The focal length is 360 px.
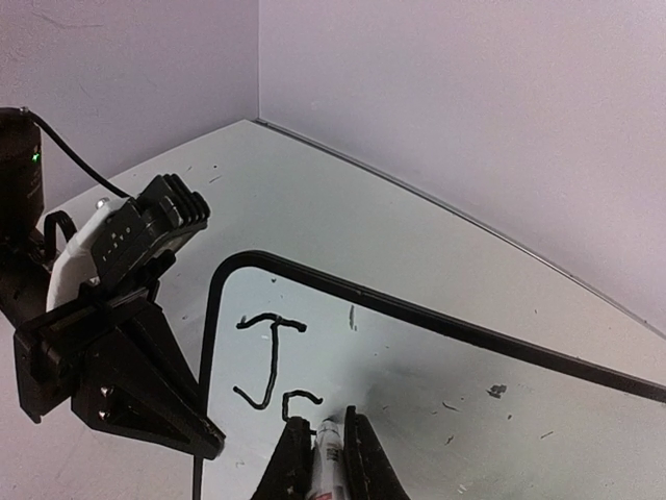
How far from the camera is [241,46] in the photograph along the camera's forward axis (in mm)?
630

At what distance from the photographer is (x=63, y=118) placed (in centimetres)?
43.1

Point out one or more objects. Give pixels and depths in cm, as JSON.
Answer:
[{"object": "lettering", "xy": [273, 359], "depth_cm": 13.4}]

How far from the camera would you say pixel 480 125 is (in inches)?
18.05

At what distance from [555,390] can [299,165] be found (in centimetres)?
53.6

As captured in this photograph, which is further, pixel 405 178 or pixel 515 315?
pixel 405 178

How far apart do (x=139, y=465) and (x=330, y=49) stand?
63.8 centimetres

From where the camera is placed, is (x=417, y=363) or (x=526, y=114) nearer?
(x=417, y=363)

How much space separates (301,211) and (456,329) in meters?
0.397

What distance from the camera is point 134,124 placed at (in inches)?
21.36

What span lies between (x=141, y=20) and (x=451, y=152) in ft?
1.783

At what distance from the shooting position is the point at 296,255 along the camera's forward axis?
1.402 feet

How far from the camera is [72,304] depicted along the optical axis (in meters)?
0.145

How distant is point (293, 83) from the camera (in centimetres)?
65.2

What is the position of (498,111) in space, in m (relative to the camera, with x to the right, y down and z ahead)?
(0.239, -0.190, 0.429)

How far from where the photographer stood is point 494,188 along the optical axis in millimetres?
490

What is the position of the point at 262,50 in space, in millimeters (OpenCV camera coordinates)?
(-128, -415, 658)

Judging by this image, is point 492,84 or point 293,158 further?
point 293,158
